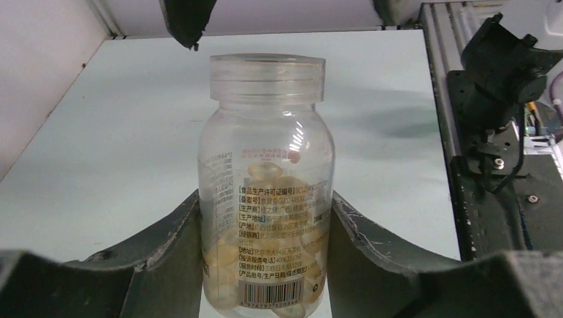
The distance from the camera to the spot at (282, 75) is 96mm.
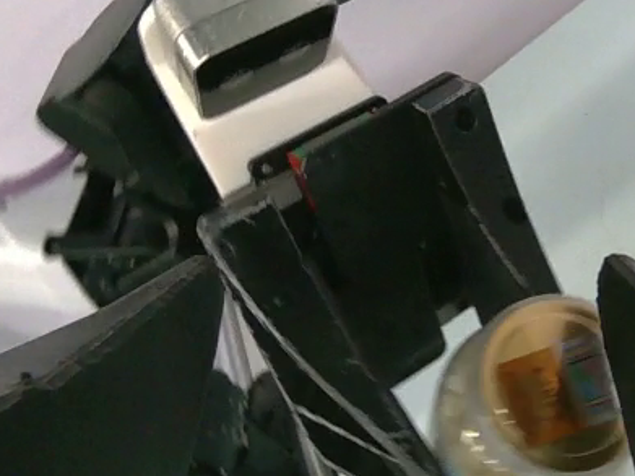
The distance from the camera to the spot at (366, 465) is 218mm.
